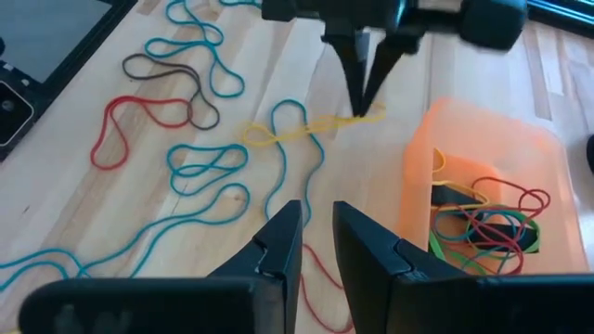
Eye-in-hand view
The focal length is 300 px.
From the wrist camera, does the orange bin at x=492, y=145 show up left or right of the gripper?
Confirmed: right.
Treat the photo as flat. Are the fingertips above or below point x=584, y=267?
The fingertips appear above point x=584, y=267 in the photo.
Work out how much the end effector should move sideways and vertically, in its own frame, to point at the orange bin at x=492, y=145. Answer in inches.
Move the gripper 7.6 in right and 1.4 in down.
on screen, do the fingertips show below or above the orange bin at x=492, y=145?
The fingertips appear below the orange bin at x=492, y=145 in the picture.
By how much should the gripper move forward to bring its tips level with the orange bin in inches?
8.0 in ahead.
